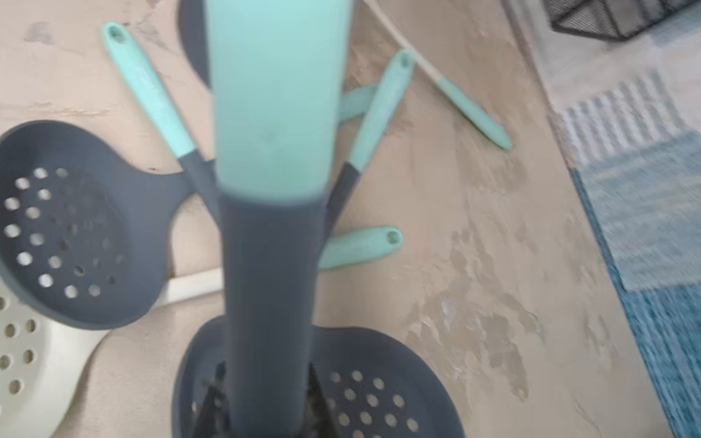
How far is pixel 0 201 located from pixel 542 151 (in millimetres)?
512

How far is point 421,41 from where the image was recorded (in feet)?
1.484

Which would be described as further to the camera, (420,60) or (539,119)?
(539,119)

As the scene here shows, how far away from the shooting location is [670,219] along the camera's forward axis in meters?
0.517

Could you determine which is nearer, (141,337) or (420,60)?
(141,337)

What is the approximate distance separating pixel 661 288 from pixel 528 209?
16.5 cm

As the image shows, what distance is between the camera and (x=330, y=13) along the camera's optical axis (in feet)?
0.134

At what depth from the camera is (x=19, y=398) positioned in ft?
0.607

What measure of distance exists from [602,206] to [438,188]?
25.4cm

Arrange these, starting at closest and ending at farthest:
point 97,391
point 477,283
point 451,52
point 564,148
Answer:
point 97,391
point 477,283
point 451,52
point 564,148

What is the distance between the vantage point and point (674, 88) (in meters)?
0.502

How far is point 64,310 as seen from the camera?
17.1 centimetres

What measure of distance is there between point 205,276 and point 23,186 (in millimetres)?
109

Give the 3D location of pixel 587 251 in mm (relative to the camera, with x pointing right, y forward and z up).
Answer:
(234, 511, -26)

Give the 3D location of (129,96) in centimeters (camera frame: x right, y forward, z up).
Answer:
(-14.3, 25.2, 7.4)

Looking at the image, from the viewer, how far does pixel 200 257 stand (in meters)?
0.258

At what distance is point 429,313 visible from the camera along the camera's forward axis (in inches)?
14.12

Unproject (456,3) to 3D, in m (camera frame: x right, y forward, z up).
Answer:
(0.121, 0.514, 0.238)

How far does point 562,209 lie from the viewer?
508 millimetres

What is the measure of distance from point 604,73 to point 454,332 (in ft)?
1.187

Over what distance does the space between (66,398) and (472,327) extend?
292 millimetres

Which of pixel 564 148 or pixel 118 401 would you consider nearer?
pixel 118 401

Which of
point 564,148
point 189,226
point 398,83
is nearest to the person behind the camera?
point 189,226
